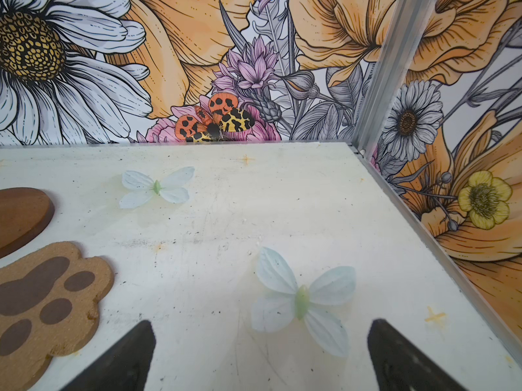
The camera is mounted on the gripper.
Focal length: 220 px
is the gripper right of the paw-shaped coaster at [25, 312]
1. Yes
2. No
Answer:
1
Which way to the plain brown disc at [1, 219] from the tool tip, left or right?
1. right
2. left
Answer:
2
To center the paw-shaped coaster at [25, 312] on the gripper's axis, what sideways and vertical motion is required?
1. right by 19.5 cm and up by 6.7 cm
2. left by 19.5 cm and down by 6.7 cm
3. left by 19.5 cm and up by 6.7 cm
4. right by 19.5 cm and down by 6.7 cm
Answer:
2
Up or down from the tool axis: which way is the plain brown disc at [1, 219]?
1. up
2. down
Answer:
2
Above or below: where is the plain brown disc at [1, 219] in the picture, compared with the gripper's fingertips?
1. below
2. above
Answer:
2
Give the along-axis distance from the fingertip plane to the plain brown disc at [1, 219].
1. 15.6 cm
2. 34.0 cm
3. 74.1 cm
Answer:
1
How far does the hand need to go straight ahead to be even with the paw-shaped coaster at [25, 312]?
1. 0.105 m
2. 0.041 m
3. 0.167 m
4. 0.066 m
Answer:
4
